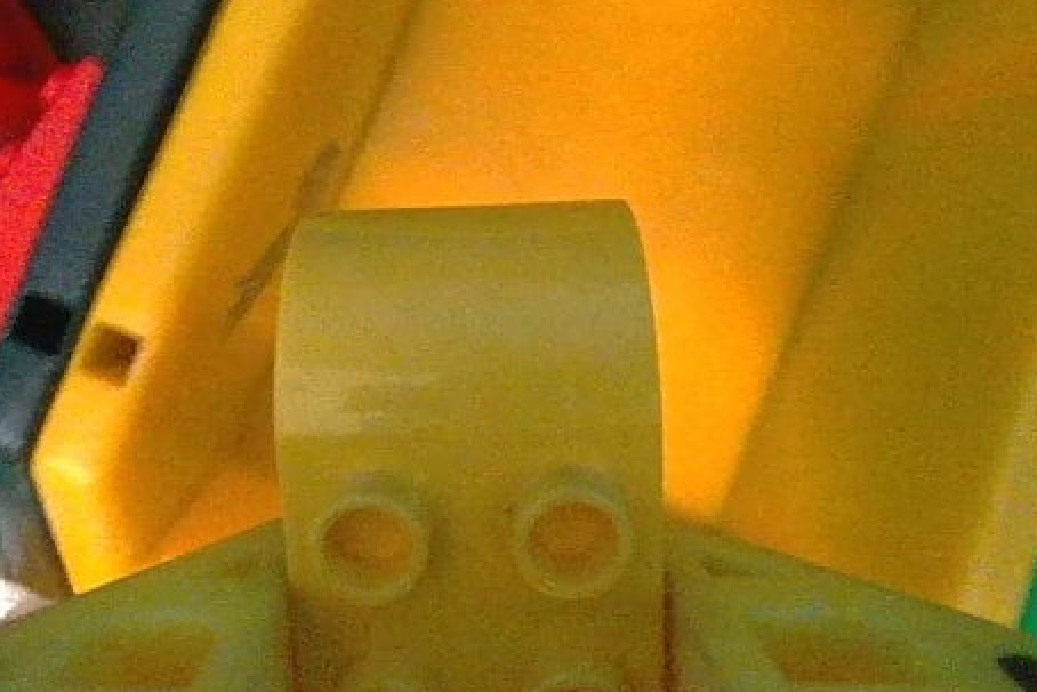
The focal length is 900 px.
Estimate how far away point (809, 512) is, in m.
0.150
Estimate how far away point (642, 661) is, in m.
0.076
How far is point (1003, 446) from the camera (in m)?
0.113
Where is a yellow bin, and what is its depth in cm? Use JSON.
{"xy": [636, 55], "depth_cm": 18.8}
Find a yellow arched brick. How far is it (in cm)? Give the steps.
Pixel: (467, 387)
Edges: (282, 501), (661, 486)
Span in pixels = sqrt((661 - 282)^2 + (501 - 486)^2) = 379 px
Real span ≈ 3.1 cm
Distance from the camera = focal length * real span / span in pixels = 900 * 3.1 / 379 = 7.4 cm
